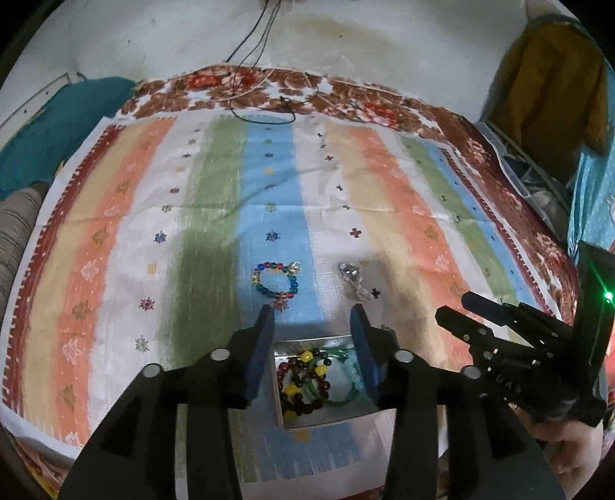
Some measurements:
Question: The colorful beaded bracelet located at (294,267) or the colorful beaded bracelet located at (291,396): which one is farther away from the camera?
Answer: The farther one is the colorful beaded bracelet located at (294,267).

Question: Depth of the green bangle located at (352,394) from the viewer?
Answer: The green bangle located at (352,394) sits about 10.0 inches away.

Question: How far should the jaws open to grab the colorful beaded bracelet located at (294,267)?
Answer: Close to 2.5 inches.

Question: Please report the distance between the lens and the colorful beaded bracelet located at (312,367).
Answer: Depth: 9.8 inches.

